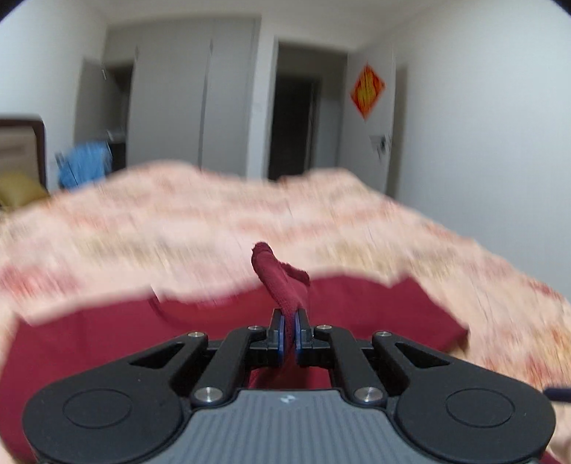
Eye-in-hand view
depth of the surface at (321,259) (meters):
0.43
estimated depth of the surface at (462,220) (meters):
1.68
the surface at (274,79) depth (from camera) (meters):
2.46
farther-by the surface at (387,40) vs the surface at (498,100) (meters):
0.61
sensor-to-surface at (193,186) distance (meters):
1.14
